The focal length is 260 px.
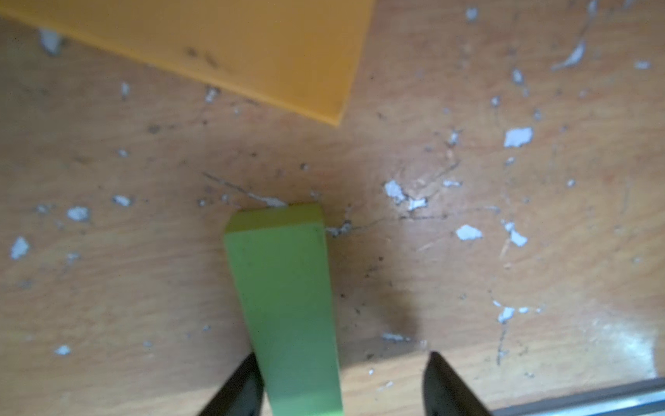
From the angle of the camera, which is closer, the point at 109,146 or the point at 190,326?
the point at 109,146

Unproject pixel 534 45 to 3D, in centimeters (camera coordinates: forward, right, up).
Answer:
(6.4, 4.9, 3.7)

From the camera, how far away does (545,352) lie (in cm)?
11.1

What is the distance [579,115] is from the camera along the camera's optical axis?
7.2cm

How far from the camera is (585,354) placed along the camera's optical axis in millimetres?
114

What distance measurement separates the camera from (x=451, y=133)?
0.070m

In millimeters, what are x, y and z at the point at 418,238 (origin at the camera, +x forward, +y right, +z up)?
(81, 27, -9)

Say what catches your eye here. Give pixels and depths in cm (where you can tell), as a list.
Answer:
- green block [283, 305]: 7.1 cm
- amber block [239, 35]

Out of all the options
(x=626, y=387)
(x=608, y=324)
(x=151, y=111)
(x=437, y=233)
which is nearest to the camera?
(x=151, y=111)

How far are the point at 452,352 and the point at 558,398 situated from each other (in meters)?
0.077

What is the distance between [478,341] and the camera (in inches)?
4.06

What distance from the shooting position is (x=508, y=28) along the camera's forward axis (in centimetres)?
6.2

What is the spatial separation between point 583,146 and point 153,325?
0.464ft

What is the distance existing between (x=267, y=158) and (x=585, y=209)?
10.2cm

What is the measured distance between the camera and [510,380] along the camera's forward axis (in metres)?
0.116

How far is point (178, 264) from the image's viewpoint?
0.076 m

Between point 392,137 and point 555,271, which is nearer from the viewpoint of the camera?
point 392,137

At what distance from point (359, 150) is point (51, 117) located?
2.75 inches
